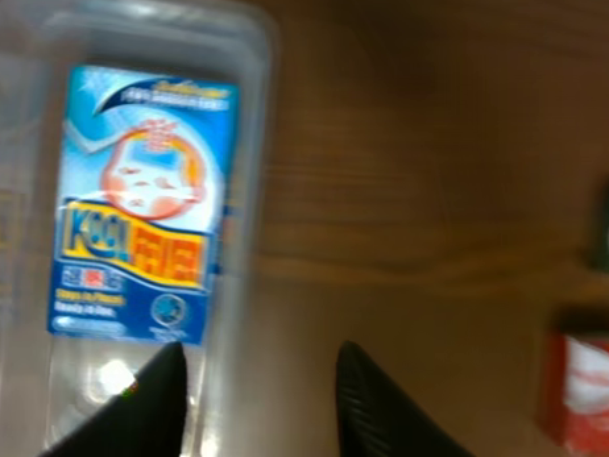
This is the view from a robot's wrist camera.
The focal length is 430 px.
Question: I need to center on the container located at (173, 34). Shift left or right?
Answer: Left

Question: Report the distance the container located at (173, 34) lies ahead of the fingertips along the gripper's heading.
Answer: Approximately 249 mm

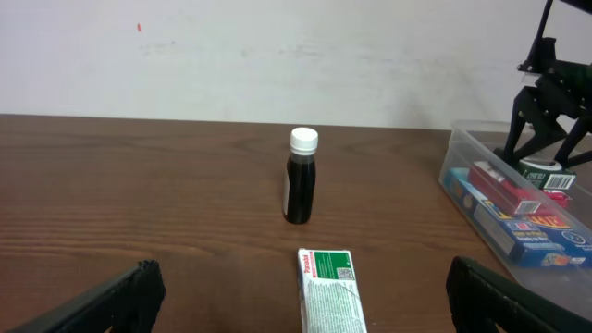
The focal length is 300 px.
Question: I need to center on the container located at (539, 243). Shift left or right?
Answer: Right

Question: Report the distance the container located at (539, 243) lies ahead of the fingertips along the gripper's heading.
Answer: Approximately 173 mm

